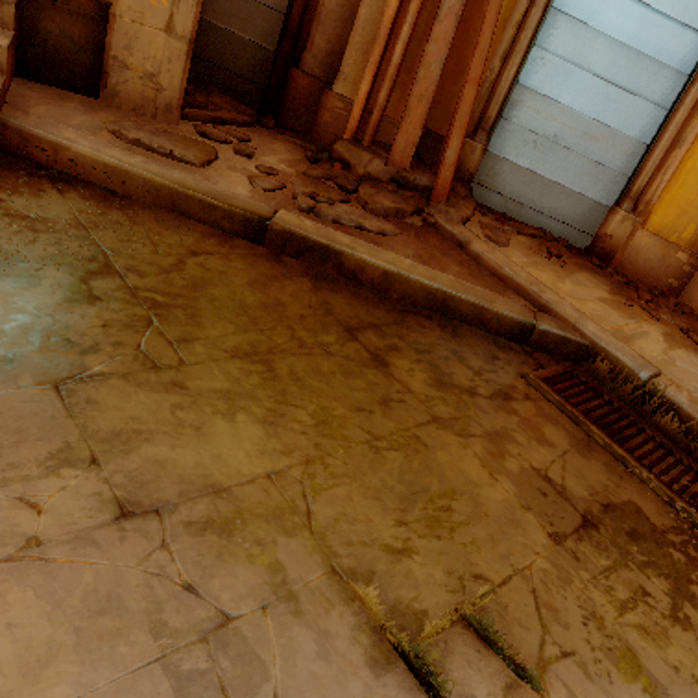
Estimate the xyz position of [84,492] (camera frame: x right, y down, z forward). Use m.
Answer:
(-0.69, 0.38, 1.69)

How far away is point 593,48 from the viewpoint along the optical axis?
4.22 meters

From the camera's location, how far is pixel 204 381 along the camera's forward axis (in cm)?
221

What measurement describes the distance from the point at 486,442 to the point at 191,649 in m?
1.42

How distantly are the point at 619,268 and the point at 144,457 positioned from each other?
4113mm

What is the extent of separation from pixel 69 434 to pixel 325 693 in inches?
40.2

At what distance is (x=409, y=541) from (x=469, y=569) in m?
0.22

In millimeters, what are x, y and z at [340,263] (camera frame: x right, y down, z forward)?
(-25, -464, 3242)

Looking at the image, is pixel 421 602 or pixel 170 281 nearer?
pixel 421 602

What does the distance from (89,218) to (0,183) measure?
0.40m

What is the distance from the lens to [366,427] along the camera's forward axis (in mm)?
2281

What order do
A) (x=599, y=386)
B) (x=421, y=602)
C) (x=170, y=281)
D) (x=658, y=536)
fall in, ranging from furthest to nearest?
1. (x=599, y=386)
2. (x=170, y=281)
3. (x=658, y=536)
4. (x=421, y=602)

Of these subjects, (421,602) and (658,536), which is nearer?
(421,602)

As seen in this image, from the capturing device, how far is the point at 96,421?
6.25 feet

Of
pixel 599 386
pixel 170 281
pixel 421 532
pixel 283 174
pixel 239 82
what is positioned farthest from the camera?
pixel 239 82

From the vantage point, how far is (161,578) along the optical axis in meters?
1.55

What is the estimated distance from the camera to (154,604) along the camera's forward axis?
1490mm

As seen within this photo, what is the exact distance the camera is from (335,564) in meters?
1.73

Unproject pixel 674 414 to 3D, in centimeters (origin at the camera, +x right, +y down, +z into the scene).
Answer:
(177, 36, 298)

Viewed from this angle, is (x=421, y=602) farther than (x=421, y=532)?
No

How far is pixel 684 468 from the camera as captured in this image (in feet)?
9.13

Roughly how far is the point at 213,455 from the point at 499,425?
1.27 metres

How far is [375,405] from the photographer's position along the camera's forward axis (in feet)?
7.93
